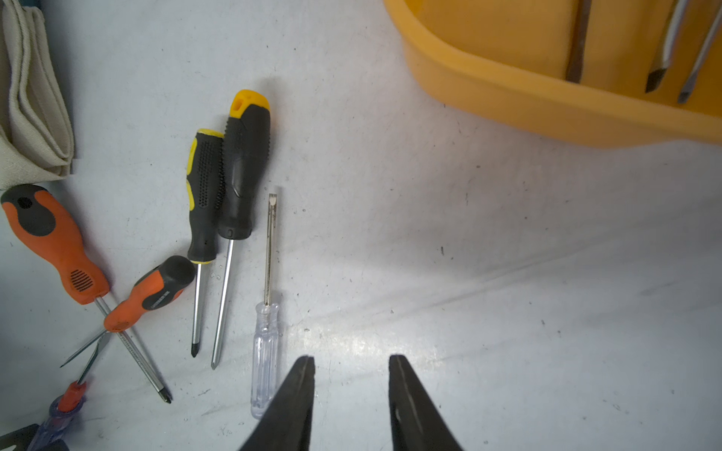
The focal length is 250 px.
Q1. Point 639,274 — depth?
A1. around 5.2 inches

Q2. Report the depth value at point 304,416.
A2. around 3.0 inches

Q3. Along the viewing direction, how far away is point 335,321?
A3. around 6.7 inches

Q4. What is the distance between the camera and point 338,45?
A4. around 6.3 inches

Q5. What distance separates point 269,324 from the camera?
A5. around 6.7 inches

